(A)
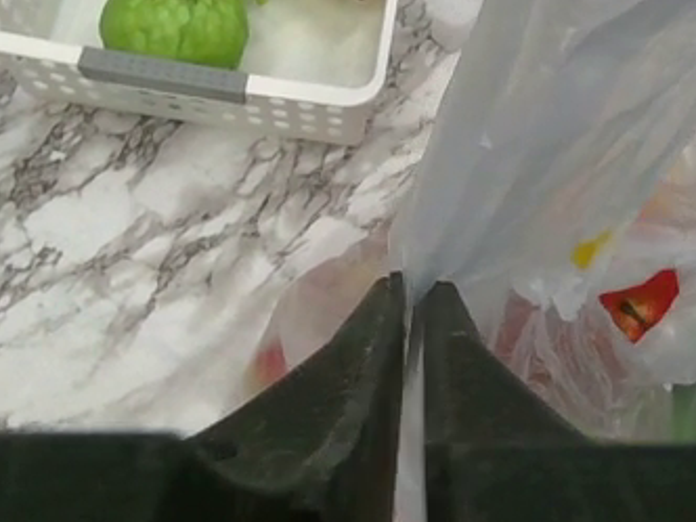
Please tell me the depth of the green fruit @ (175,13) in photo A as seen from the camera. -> about 41.8cm
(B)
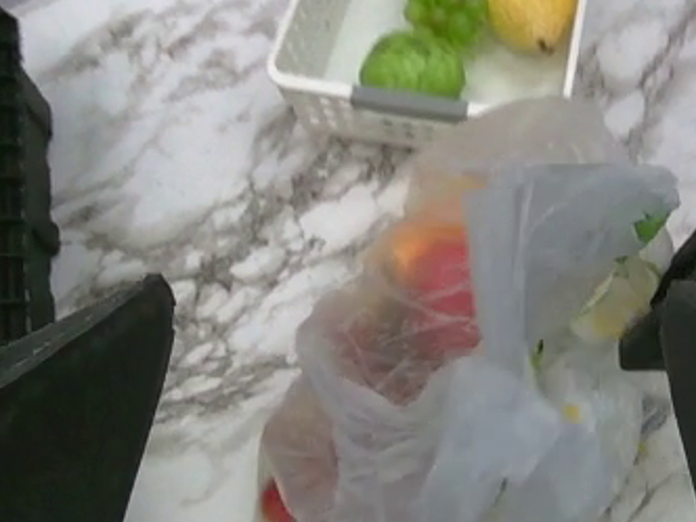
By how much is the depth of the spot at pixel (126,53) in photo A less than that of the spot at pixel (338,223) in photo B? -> 20.4cm
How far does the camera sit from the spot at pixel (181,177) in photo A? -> about 47.3cm
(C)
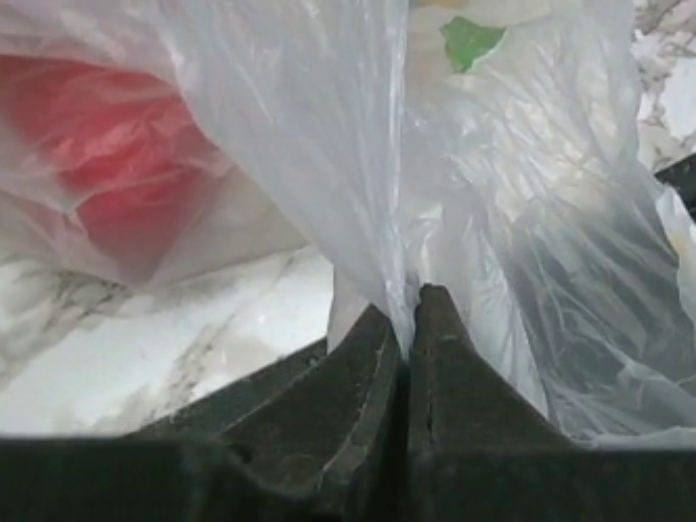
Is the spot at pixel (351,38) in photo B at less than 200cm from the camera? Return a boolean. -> true
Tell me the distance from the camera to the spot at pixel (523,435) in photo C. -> about 8.0cm
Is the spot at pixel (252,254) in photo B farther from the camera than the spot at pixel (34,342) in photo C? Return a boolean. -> true
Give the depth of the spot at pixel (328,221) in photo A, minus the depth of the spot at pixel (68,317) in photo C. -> 14.5cm
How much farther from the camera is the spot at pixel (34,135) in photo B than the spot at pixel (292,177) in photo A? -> 15.8cm
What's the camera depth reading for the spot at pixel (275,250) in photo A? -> about 46.2cm
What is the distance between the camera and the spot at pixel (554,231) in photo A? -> about 16.3cm
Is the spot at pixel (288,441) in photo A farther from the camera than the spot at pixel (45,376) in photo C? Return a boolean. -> false
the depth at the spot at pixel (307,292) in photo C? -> about 35.4cm
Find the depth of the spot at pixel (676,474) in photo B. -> about 49.5cm
